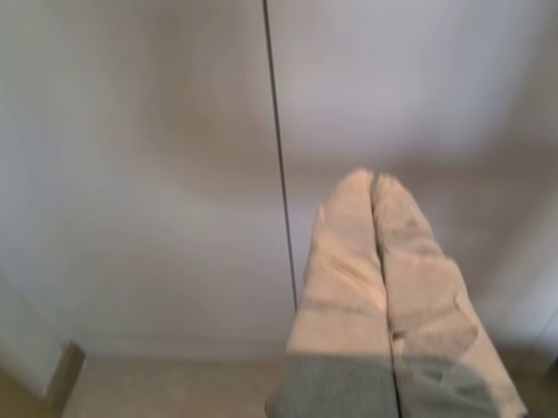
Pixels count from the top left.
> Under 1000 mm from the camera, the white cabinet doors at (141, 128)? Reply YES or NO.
YES.
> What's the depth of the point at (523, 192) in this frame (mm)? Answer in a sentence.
From the viewpoint of this photo, the point at (523, 192) is 606 mm away.
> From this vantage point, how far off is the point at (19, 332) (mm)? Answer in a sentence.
Looking through the camera, the point at (19, 332) is about 871 mm away.
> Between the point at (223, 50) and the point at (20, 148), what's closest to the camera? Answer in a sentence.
Of the two, the point at (223, 50) and the point at (20, 148), the one nearest the camera is the point at (223, 50).
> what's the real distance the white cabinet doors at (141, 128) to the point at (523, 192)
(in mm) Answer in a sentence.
distance from the white cabinet doors at (141, 128) to the point at (523, 192) is roughly 466 mm
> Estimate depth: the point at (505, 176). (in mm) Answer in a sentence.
The camera is separated from the point at (505, 176) by 587 mm.
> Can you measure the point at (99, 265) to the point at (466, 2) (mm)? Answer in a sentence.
The distance separating the point at (99, 265) and the point at (466, 2) is roughly 632 mm.
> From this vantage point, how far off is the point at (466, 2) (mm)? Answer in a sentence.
The point at (466, 2) lies at roughly 430 mm from the camera.
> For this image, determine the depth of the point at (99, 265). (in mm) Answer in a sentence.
In camera coordinates, the point at (99, 265) has a depth of 796 mm.
